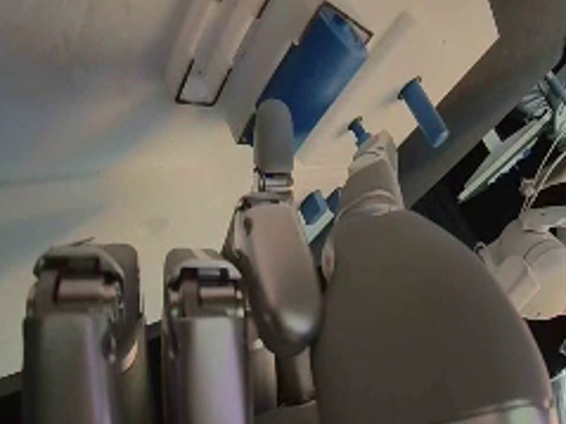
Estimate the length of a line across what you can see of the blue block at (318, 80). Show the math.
Actual size ≈ 2.5 cm
Opposite edges: (286, 56), (337, 94)
Apparent size = sqrt((337 - 286)^2 + (94 - 56)^2) = 64 px
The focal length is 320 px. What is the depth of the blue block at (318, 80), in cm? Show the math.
Depth = focal length * actual size / apparent size = 320 * 2.5 / 64 = 12.5 cm
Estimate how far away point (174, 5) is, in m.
0.09
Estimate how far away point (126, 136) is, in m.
0.12
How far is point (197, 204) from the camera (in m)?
0.20
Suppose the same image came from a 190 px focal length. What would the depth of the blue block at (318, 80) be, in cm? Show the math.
Depth = focal length * actual size / apparent size = 190 * 2.5 / 64 = 7.4 cm
